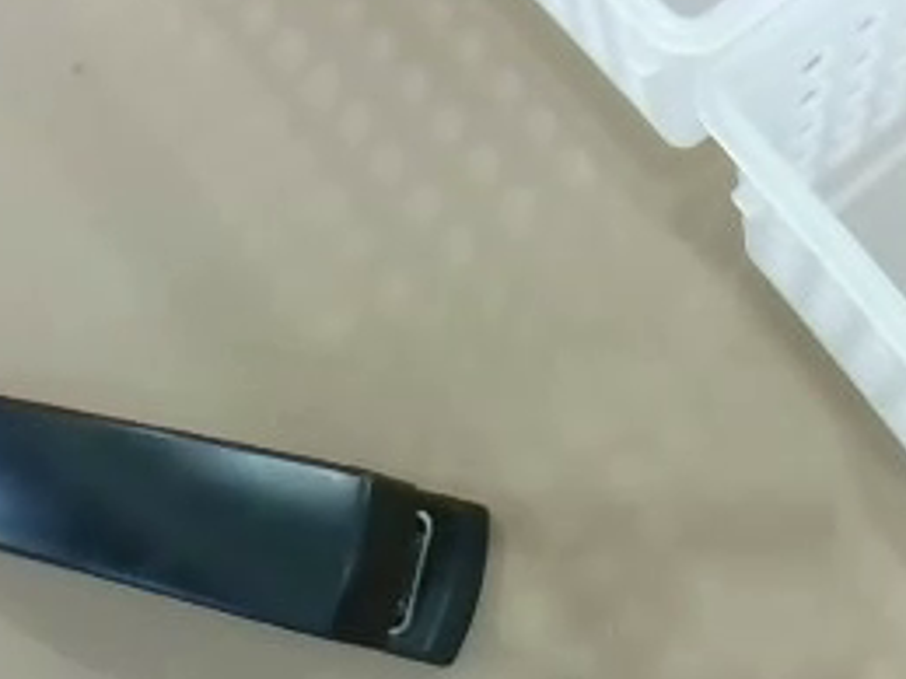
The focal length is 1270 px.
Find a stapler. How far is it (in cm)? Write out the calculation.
Position in the image: (176, 523)
Edges: (161, 591), (200, 435)
Apparent size = √((200 − 161)² + (591 − 435)²) = 161 px
True size ≈ 2.7 cm
Depth = focal length × true size ÷ apparent size = 1270 × 2.7 ÷ 161 = 21.3 cm
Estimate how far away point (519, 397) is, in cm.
25.1
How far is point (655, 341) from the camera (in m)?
0.246
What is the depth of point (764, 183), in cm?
17.1
